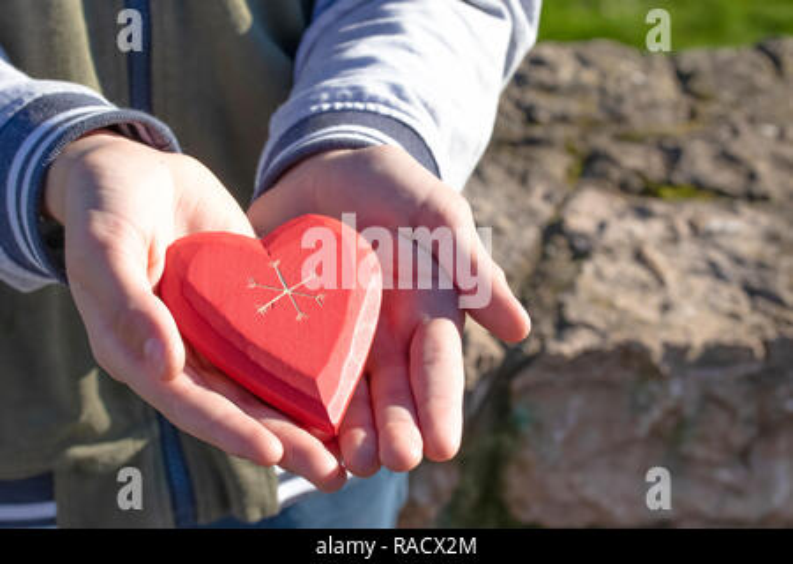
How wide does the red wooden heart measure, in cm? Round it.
10 cm

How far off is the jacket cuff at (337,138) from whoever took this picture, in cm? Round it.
71 cm

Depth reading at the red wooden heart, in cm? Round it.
69 cm

